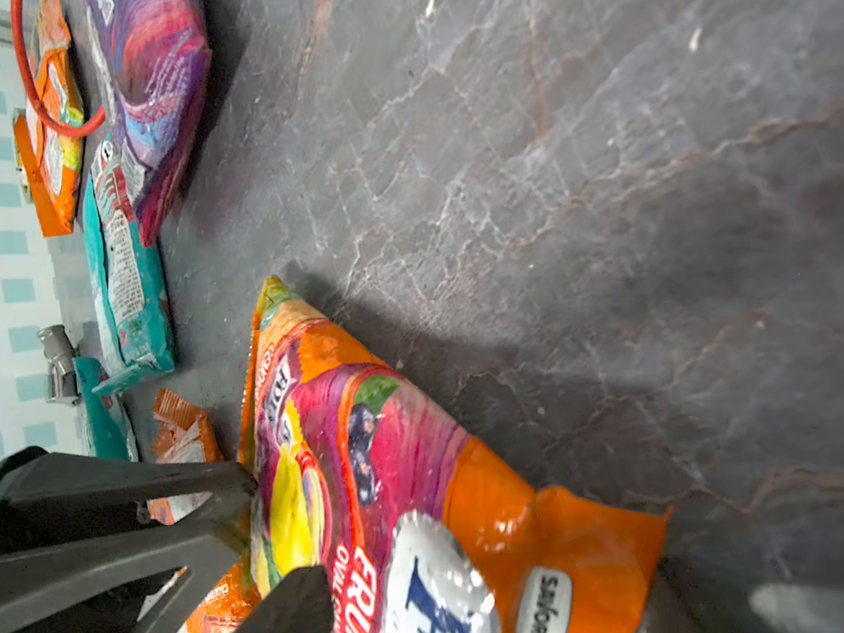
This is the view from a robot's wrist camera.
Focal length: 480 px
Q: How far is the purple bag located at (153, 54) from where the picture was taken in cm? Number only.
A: 19.9
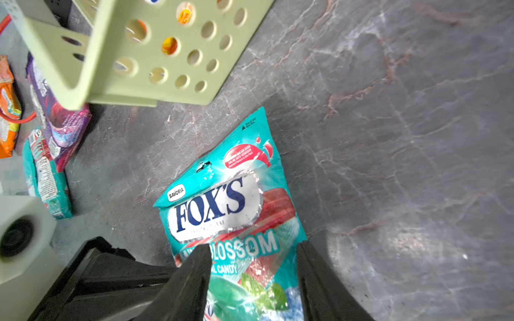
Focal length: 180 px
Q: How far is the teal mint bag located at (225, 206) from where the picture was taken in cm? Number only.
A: 11.1
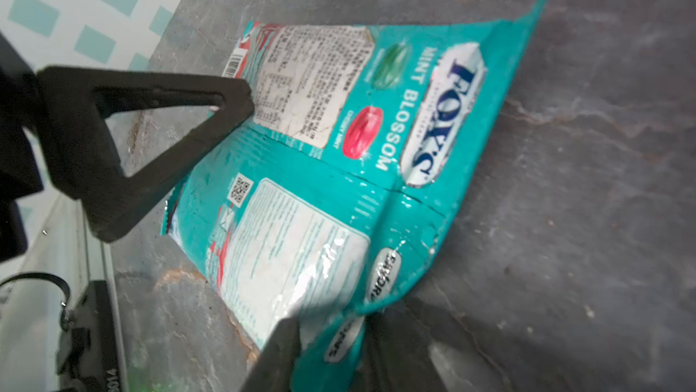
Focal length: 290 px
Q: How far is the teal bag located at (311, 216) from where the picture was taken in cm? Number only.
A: 9.5
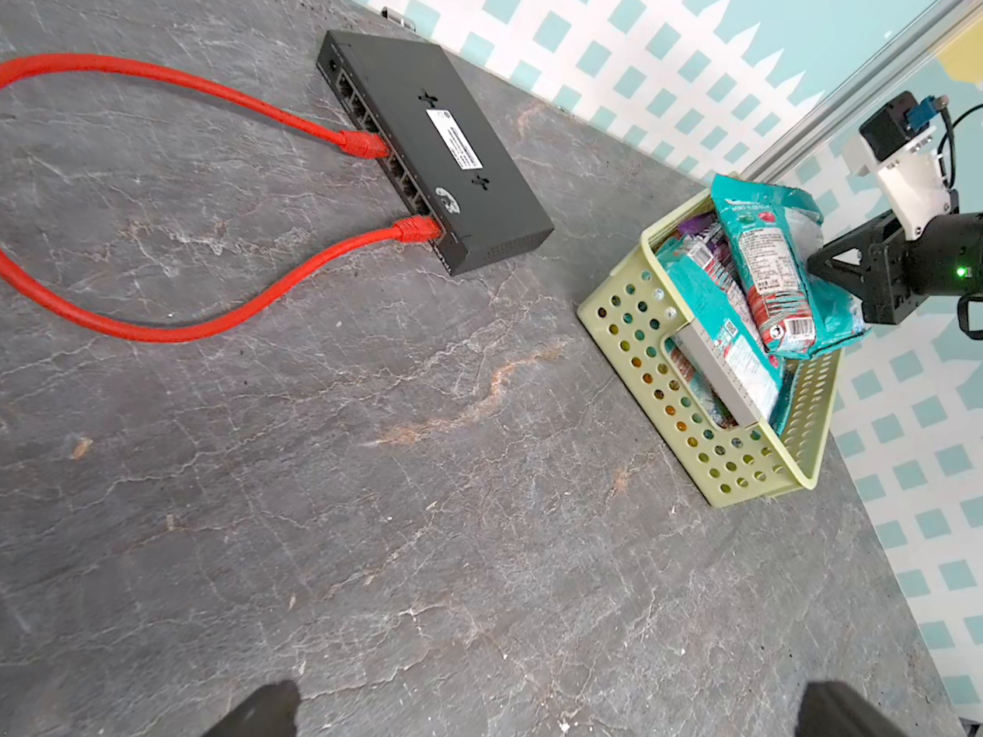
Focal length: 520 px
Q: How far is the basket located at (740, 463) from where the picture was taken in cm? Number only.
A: 39.3
